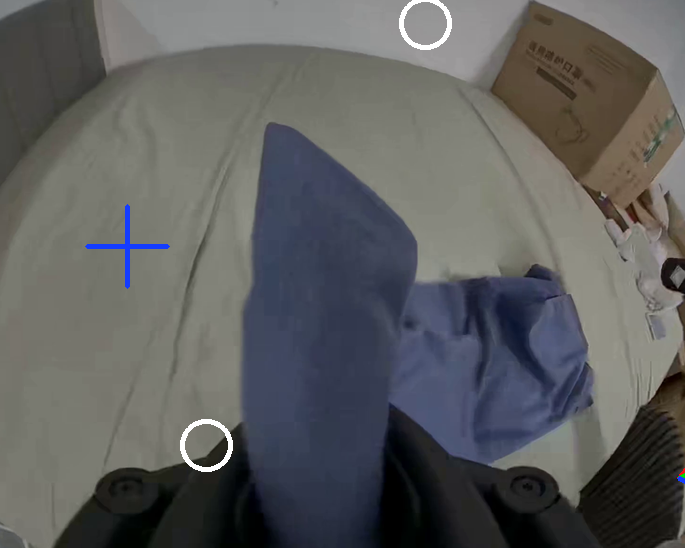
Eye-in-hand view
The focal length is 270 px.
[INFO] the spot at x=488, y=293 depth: 250 millimeters.
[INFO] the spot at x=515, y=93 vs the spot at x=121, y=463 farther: The spot at x=515, y=93.
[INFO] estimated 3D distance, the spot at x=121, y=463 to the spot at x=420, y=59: 1238 millimeters.
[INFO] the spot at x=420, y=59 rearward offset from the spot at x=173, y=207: 523 millimeters.
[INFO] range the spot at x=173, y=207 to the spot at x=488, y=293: 343 millimeters.
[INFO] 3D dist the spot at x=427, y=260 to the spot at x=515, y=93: 1033 millimeters.
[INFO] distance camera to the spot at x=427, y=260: 277 millimeters.
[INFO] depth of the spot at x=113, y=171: 260 millimeters.
